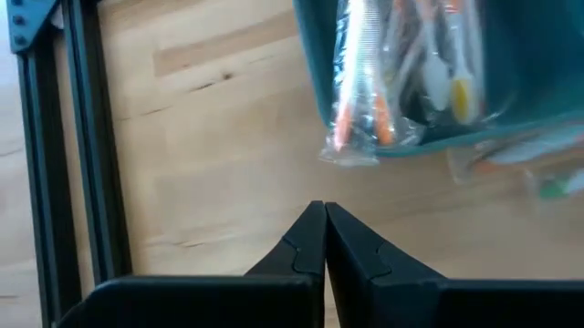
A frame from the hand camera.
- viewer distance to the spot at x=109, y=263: 23.6cm
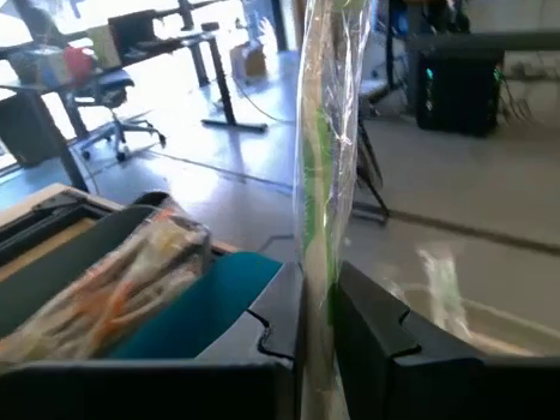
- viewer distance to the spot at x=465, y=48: 231.2cm
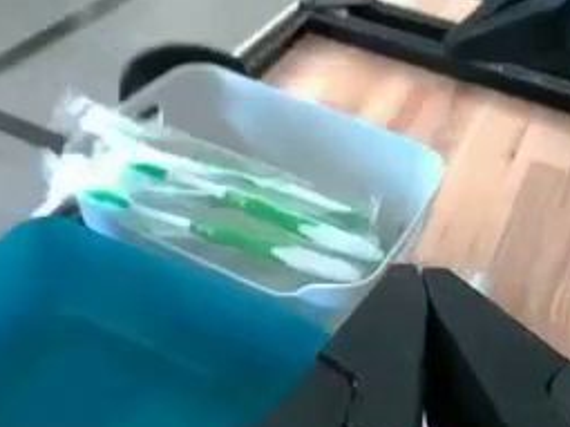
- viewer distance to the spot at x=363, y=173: 47.1cm
